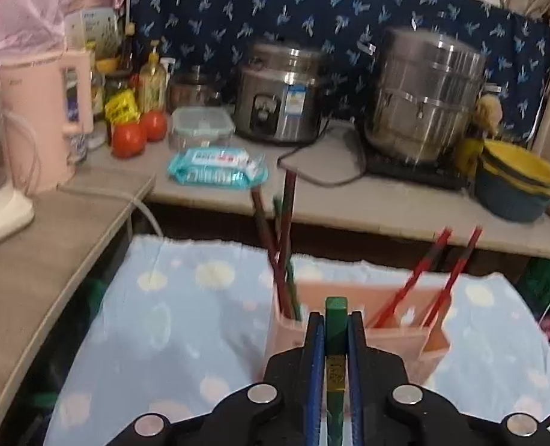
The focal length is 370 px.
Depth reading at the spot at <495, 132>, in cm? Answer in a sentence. In this image, the depth of the spot at <495, 132> is roughly 91.3 centimetres.
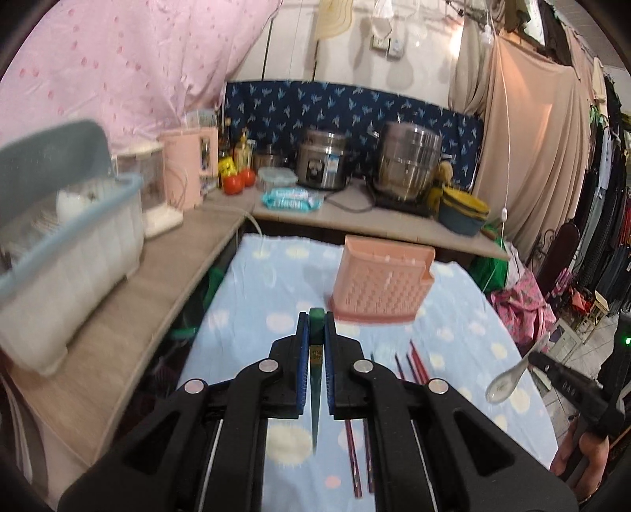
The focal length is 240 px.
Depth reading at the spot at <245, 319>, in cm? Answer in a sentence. In this image, the depth of the spot at <245, 319> is roughly 40.7 centimetres.
